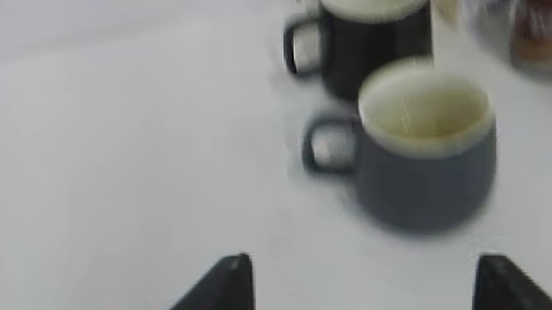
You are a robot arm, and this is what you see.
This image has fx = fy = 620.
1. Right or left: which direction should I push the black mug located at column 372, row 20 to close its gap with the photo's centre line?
Left
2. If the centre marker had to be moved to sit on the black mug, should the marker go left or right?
Right
